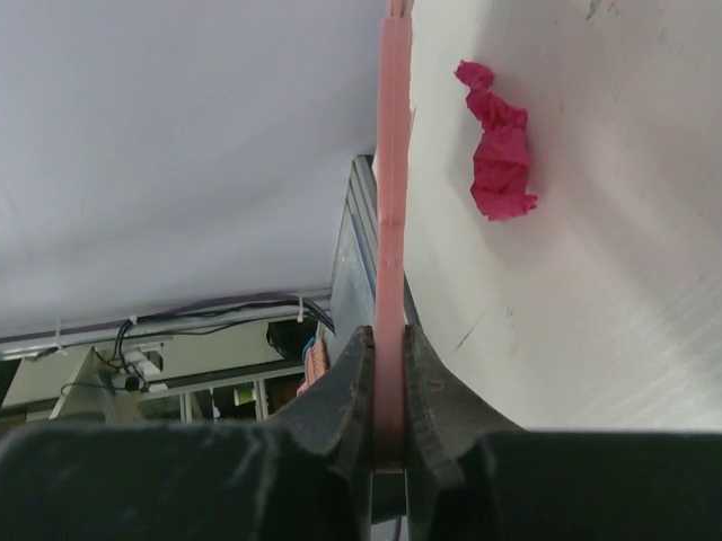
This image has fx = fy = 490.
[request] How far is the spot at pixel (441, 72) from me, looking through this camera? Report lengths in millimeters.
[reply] The spot at pixel (441, 72) sits about 305 mm away.
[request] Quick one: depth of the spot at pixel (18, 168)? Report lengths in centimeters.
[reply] It's 44.0 cm away.
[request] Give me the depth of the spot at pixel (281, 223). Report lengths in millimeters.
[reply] Somewhere near 596 mm.
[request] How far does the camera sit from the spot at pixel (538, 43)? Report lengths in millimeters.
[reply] I'd say 208 mm.
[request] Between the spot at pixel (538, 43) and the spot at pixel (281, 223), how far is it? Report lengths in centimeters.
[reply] The distance is about 42.7 cm.
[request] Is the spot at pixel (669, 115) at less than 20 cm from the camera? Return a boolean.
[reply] true
